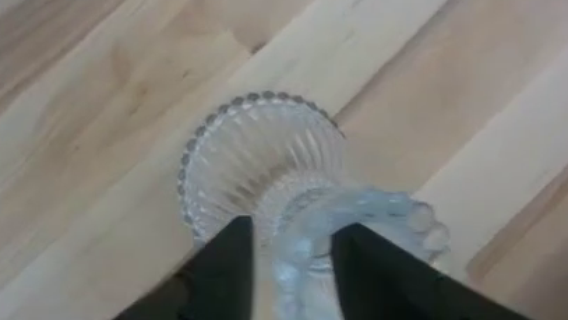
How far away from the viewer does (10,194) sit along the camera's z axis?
0.515ft

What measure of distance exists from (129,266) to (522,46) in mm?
185

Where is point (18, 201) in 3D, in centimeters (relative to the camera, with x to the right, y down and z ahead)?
(-9.7, 1.5, 15.8)

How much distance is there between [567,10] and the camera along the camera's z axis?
196 millimetres

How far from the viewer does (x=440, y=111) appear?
191mm

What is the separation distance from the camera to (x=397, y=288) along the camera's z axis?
71 millimetres

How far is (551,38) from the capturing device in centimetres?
19.7

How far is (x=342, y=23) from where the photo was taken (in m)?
0.174

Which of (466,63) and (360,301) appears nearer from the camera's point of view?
(360,301)

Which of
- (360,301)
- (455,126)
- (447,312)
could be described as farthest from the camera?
(455,126)

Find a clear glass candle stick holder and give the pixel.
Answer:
(264,166)

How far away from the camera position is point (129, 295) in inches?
6.88

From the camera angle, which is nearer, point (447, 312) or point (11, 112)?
point (447, 312)

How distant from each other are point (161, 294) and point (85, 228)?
0.374 ft

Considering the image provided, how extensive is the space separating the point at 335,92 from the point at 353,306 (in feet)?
0.342

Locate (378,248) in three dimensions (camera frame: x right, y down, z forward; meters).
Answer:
(0.018, 0.017, 0.087)

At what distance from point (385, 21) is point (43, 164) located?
140mm

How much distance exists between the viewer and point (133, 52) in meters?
0.158
